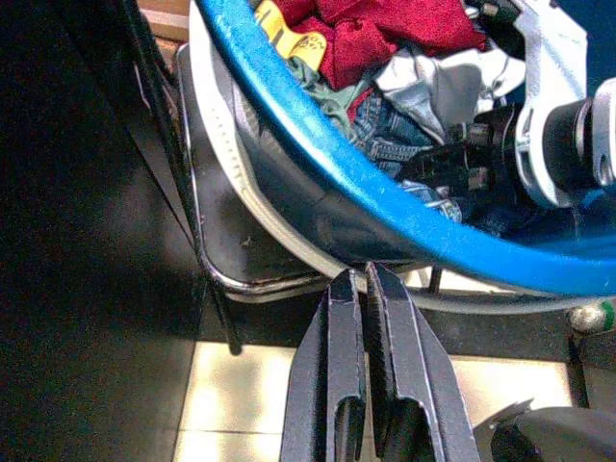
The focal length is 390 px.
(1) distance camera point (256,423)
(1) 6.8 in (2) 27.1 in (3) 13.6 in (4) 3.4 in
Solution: 2
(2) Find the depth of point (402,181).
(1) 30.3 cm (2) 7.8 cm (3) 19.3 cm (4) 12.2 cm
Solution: 1
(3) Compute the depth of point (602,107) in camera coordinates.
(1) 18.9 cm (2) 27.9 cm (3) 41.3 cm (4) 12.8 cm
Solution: 1
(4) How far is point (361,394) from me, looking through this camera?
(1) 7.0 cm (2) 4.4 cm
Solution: 1
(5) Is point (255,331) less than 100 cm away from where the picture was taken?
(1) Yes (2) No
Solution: 1
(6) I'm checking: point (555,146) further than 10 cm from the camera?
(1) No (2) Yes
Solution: 2
